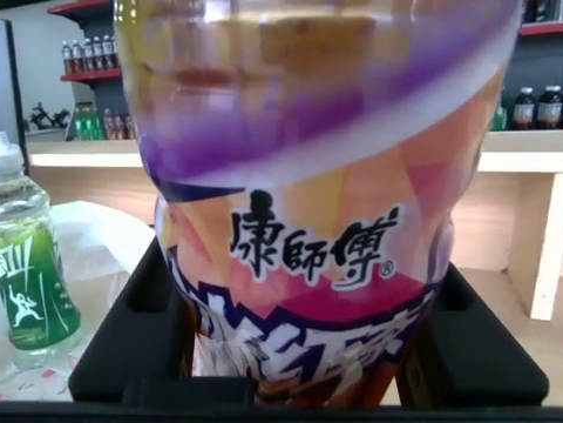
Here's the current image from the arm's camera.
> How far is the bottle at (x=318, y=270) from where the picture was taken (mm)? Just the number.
64
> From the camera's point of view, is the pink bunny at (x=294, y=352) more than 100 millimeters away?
can't see any pink bunny
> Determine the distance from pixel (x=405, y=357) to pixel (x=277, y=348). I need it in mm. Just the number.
32
